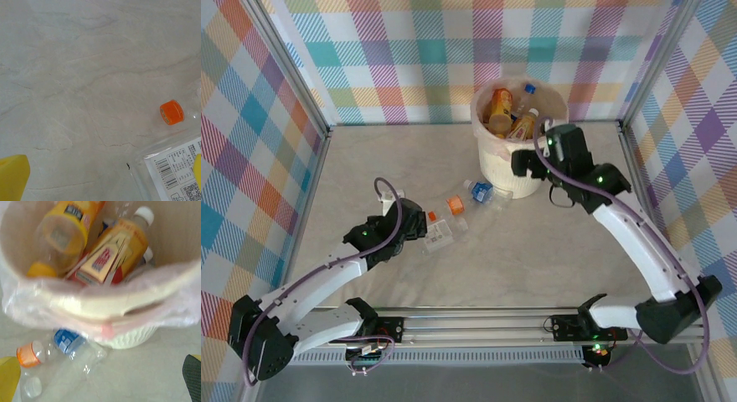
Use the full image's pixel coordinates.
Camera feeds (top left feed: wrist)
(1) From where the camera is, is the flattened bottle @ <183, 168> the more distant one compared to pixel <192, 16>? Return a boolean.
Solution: false
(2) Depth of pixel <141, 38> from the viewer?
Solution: approx. 297 millimeters
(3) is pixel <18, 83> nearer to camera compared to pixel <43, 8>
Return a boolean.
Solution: true
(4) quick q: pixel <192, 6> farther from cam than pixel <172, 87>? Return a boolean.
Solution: true
